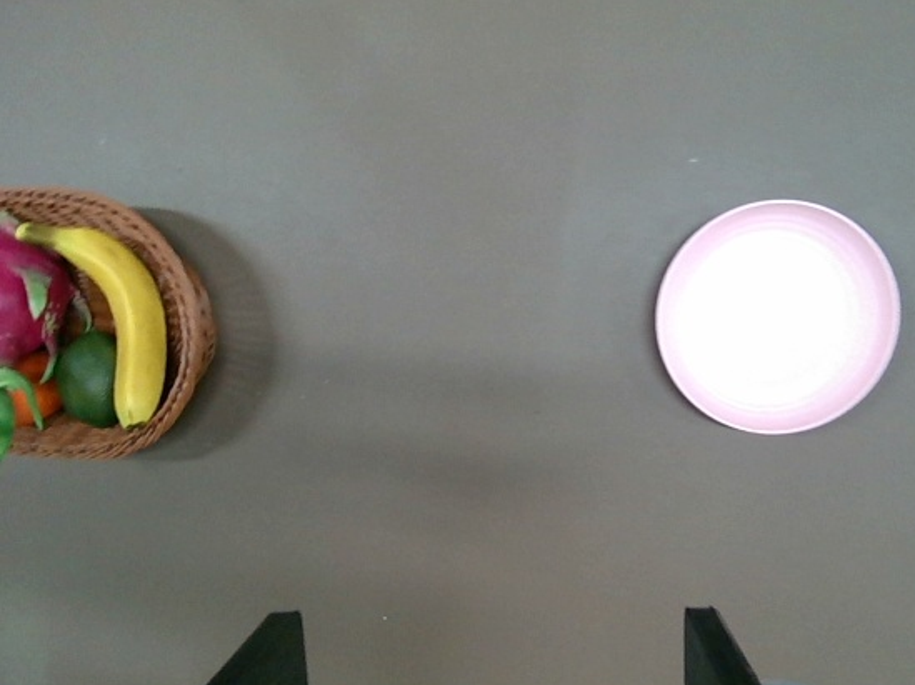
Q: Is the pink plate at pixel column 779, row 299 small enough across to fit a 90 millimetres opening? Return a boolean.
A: False
